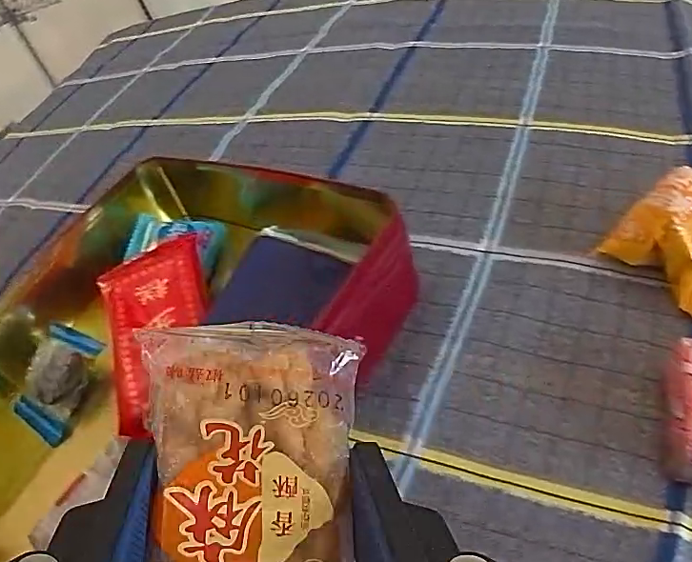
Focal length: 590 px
Say whether point x=541, y=304 is located less than 14 cm from the camera that shot this.
Answer: no
Range to point x=14, y=29? Round it.
Answer: 114 cm
Check whether the distance from the camera to point x=356, y=35 exceeds 20 cm.
Answer: yes
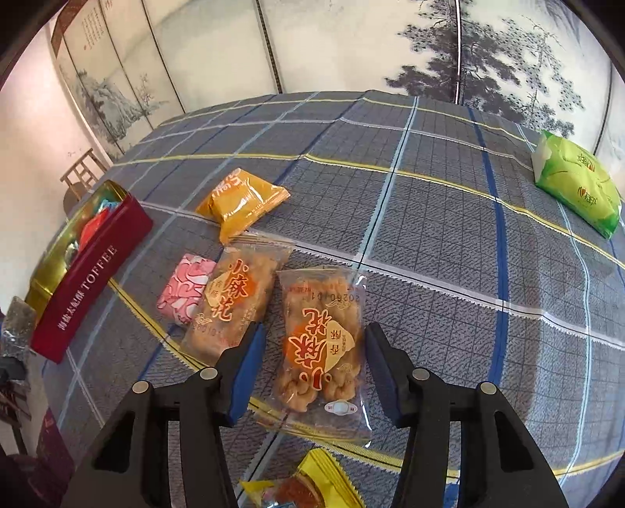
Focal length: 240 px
Say whether point x=406, y=87 is located less than 80 cm from the camera that shot this.
Answer: yes
Range to point x=499, y=247? Round it.
Answer: 14 cm
Check whether the distance from the camera to point x=315, y=76 exceeds 100 cm.
Answer: no
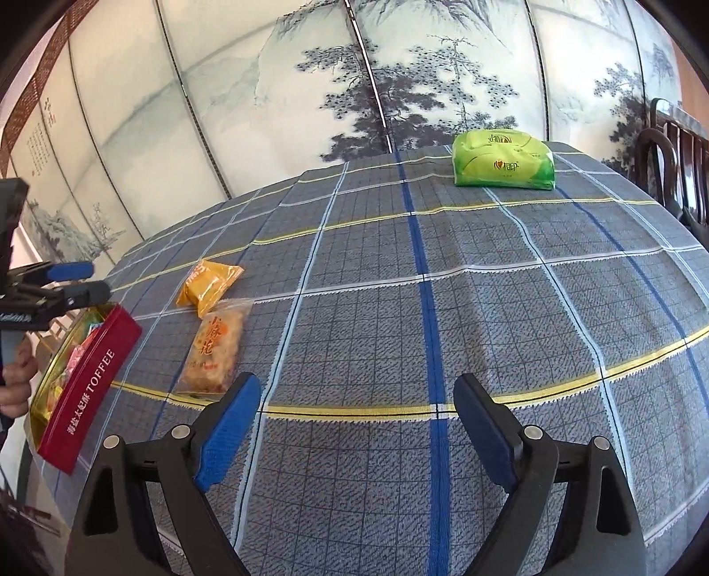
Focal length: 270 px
Say whether point x=220, y=167 is located less than 140 cm from the camera that shot this.
Answer: yes
Range to point x=511, y=215? Round it.
Answer: 24 cm
Check whether the distance from the camera to point x=492, y=509 exceeds 17 cm.
Answer: no
